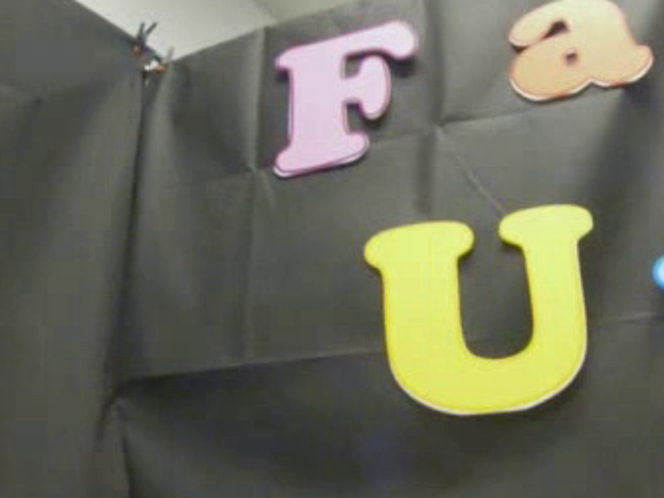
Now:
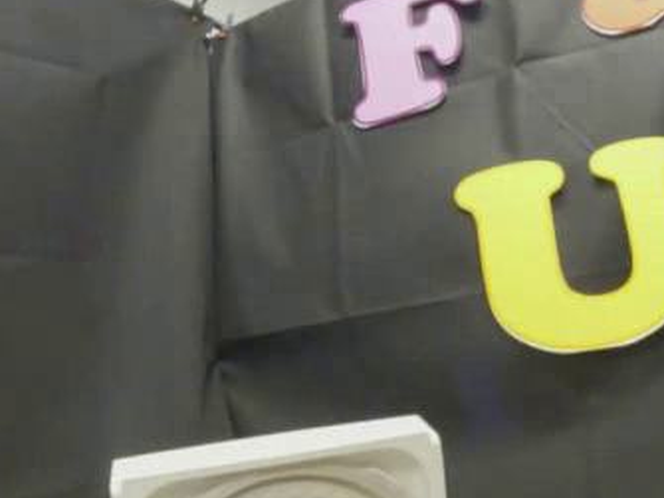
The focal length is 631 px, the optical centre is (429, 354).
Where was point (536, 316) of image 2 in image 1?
[434, 376]
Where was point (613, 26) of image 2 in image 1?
[539, 92]
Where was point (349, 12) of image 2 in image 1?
[286, 58]
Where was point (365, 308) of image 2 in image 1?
[265, 355]
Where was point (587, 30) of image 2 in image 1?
[513, 94]
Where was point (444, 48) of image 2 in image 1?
[372, 102]
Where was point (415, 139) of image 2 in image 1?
[332, 192]
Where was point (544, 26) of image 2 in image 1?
[471, 87]
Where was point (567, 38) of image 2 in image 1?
[493, 101]
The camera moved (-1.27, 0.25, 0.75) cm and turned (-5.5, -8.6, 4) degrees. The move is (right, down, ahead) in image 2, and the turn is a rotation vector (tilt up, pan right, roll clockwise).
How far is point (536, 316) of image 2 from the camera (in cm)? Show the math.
Match in image 1: (434, 376)
Lens distortion: small
Corrected for the turn = (434, 376) rotated by (5.5, 8.6, -4) degrees = (529, 311)
Shift in x = 529 − 536 = -7 px, too small to triangulate
Estimated depth ≈ 88.8 cm
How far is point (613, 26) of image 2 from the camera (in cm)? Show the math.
Match in image 1: (539, 92)
Lens distortion: too large to triangulate
Estimated depth ≈ 84.8 cm
